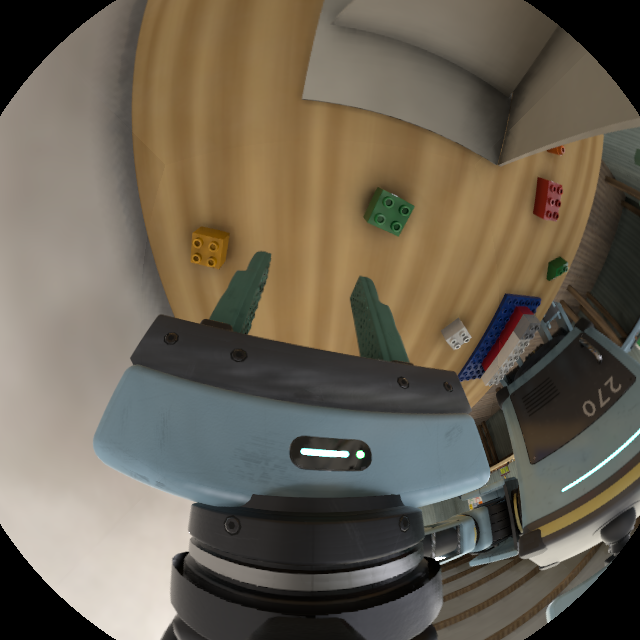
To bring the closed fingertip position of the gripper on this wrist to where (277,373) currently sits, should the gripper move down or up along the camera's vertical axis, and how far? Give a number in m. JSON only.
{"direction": "down", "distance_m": 0.043}

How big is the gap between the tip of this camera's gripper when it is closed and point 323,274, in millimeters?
81

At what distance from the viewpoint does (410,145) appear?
144mm

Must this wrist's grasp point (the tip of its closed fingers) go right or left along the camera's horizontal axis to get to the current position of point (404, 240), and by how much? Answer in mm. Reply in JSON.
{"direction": "right", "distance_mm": 87}

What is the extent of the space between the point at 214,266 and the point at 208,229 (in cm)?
3.7

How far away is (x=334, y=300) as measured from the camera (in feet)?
0.820

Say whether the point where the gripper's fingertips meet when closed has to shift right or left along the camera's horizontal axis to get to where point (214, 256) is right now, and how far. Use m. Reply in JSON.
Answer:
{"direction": "left", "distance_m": 0.093}

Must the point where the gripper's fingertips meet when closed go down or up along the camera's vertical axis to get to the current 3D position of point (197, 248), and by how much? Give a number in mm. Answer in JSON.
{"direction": "up", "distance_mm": 37}

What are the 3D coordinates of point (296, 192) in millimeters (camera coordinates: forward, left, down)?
(175, 20, -109)

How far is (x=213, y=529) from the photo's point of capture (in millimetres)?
26

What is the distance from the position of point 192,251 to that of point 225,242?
3.4 centimetres

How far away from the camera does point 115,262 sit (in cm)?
17.0

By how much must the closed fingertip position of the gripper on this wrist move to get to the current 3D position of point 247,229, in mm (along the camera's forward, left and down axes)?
(45, 63, -56)

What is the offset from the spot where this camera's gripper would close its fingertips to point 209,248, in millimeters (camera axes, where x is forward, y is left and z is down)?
(31, 94, -35)

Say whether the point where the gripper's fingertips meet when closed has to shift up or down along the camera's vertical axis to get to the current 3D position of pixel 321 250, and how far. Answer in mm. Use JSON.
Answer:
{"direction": "up", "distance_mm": 37}

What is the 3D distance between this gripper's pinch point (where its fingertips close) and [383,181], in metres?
0.110

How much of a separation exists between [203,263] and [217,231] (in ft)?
0.109

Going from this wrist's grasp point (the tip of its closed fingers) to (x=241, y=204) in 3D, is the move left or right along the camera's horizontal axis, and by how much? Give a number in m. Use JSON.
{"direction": "left", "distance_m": 0.066}

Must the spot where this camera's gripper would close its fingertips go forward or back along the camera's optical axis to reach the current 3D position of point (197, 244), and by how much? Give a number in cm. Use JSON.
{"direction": "forward", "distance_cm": 3.1}

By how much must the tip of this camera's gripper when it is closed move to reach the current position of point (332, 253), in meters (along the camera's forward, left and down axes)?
(0.064, -0.017, -0.035)
